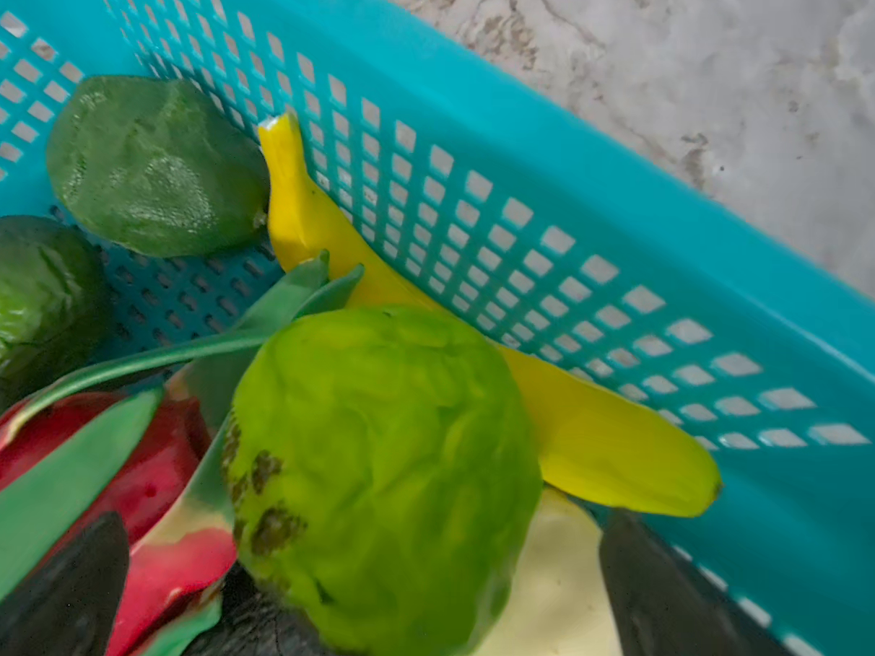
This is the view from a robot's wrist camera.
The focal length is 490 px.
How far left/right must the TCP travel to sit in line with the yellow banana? right: 6.5 centimeters
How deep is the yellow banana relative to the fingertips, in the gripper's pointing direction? approx. 2.7 centimeters
